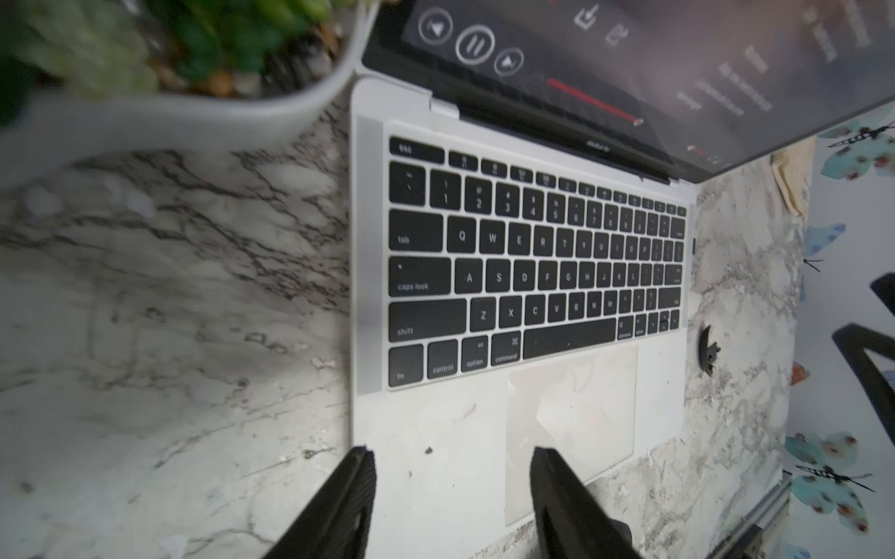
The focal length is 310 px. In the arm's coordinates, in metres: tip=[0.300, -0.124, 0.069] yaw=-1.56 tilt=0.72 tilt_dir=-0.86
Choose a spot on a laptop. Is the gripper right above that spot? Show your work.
Laptop: at (545, 121)
Where the gripper would land: (385, 403)
Gap right in the image ≈ 0.083 m
Gap up in the image ≈ 0.129 m
Image right, in the arm's axes = (cos(yaw), sin(yaw)) = (cos(-1.56), sin(-1.56)) = (0.011, -1.000)
Image up, in the arm's axes = (-sin(yaw), cos(yaw)) = (1.000, 0.011)
Move = gap right × image right + gap up × image up = 0.083 × (0.011, -1.000) + 0.129 × (1.000, 0.011) = (0.130, -0.082) m
Goal = tip + move = (0.300, -0.124) + (0.130, -0.082) = (0.430, -0.206) m
Length of the move = √(0.130² + (-0.082)²) = 0.154 m
Lined up (within 0.02 m)? 0.154 ≥ 0.02, so no
